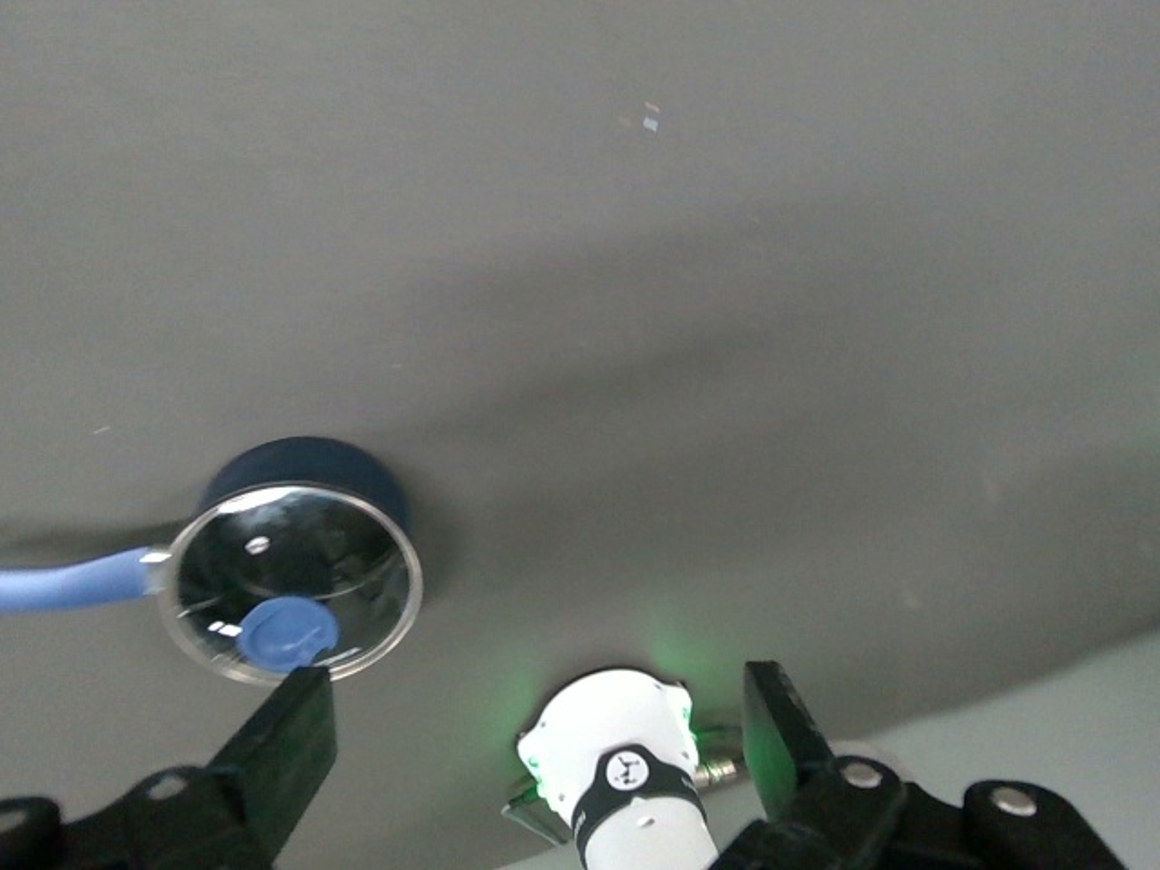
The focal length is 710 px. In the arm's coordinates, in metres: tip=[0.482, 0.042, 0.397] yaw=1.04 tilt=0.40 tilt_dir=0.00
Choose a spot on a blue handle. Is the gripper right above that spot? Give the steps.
Blue handle: pixel (111, 579)
Where the gripper would land: (456, 309)
Error right in the image ~ -0.249 m
Error up in the image ~ -0.147 m
Image right, in the arm's axes = (cos(yaw), sin(yaw)) = (cos(1.04), sin(1.04)) = (0.506, 0.862)
Image up, in the arm's axes = (-sin(yaw), cos(yaw)) = (-0.862, 0.506)
Move = error right * image right + error up * image up = -0.249 * (0.506, 0.862) + (-0.147) * (-0.862, 0.506) = (0.001, -0.289) m
New position = tip + move = (0.482, 0.042) + (0.001, -0.289) = (0.483, -0.247) m
Length of the move = sqrt(0.001**2 + (-0.289)**2) = 0.289 m
Lined up (within 0.02 m)? 0.289 >= 0.02, so no
